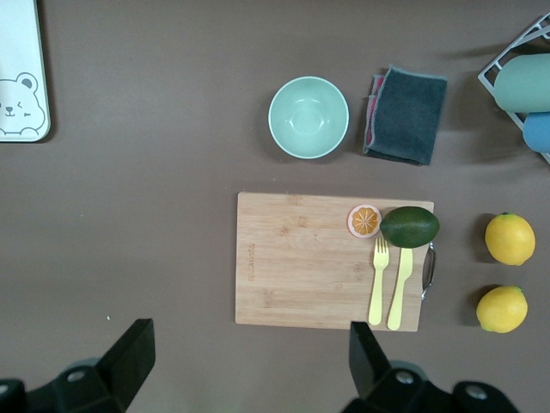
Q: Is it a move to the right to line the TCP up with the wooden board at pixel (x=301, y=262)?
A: Yep.
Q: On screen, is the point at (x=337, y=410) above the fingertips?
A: Nope.
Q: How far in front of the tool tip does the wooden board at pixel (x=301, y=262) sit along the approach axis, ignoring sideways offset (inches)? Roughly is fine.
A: Around 16 in.
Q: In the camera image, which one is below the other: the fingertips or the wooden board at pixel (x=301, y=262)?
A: The fingertips.
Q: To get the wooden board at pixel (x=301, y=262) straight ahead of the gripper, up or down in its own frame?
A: Down.
